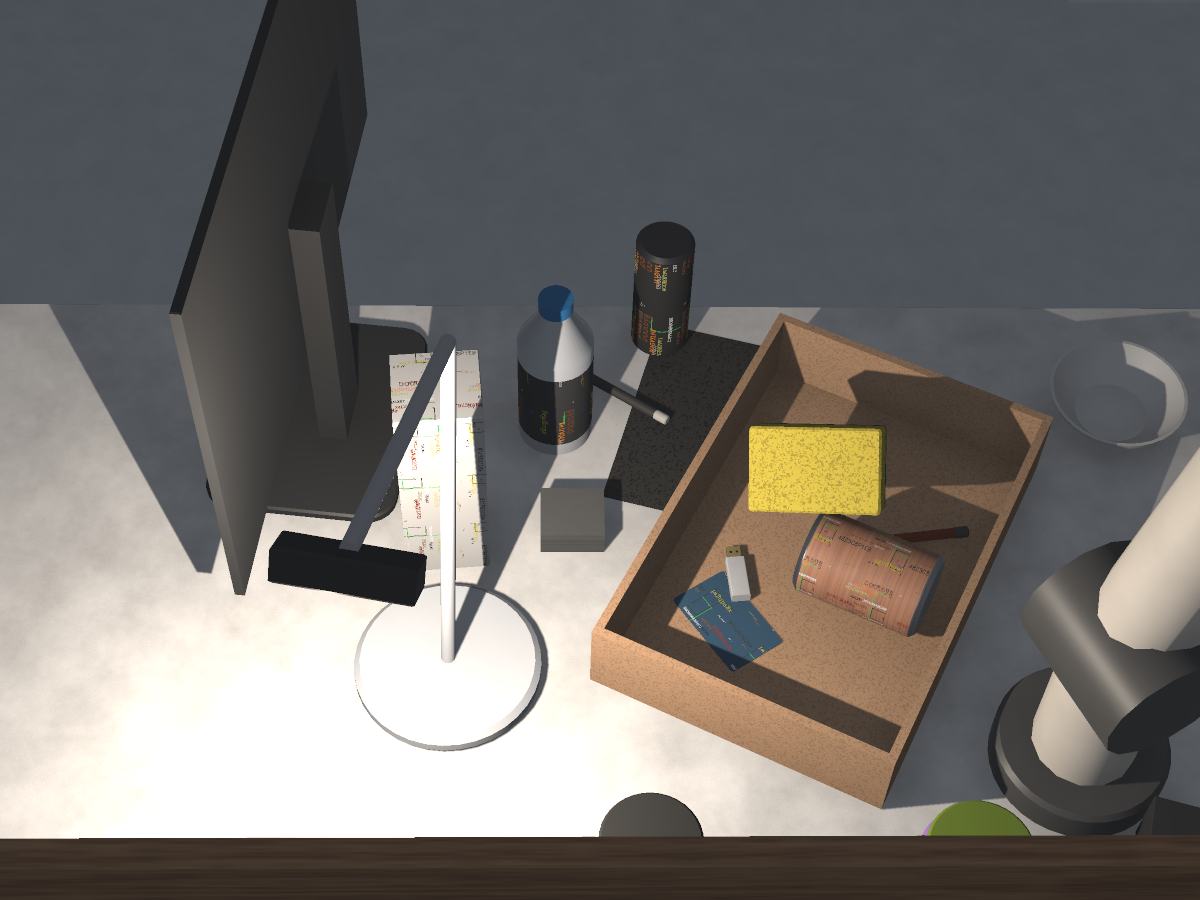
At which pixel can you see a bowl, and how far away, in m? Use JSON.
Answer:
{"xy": [1118, 393], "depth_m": 1.814}

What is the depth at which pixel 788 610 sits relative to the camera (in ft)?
5.461

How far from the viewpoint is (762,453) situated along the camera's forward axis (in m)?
1.628

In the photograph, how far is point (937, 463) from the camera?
1.762m

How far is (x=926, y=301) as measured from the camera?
290.3 centimetres

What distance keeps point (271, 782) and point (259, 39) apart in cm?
58.1

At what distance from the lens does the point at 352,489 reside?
1.722m

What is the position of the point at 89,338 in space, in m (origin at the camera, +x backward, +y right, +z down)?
(-1.832, -0.478, -0.104)

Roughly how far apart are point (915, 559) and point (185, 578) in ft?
2.029

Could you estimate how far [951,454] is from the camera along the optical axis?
176.8 centimetres

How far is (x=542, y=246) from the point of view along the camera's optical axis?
9.685 ft

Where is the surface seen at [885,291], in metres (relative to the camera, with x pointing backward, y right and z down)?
(-2.913, 0.425, -0.236)

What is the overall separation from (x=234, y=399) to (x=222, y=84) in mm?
1844

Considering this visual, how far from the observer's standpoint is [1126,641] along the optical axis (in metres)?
1.391

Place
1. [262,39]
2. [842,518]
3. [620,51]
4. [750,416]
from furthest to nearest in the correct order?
[620,51] → [750,416] → [842,518] → [262,39]

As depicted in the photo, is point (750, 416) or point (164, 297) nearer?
point (750, 416)

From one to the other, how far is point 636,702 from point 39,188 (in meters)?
1.759

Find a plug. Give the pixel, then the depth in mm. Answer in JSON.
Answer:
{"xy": [737, 574], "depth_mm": 1673}

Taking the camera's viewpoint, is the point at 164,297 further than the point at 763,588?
Yes
